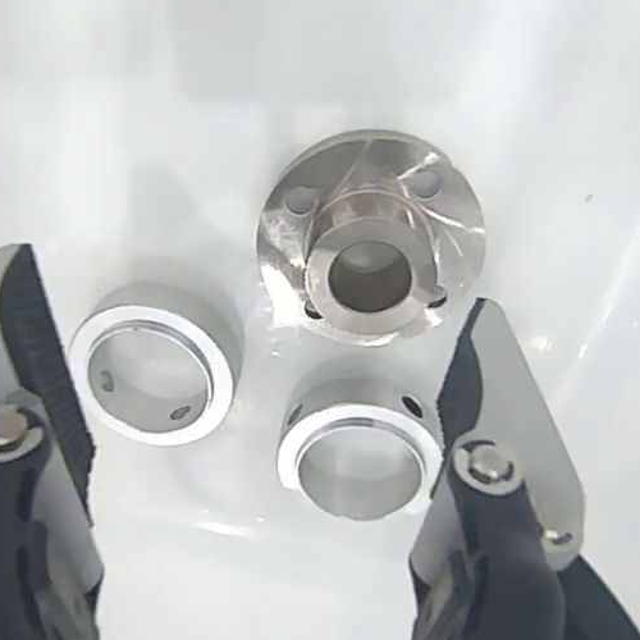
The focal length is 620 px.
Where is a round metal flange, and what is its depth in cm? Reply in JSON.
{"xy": [369, 228], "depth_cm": 13.1}
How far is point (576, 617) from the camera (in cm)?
7.6
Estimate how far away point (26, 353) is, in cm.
10.4
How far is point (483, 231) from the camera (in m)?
0.146
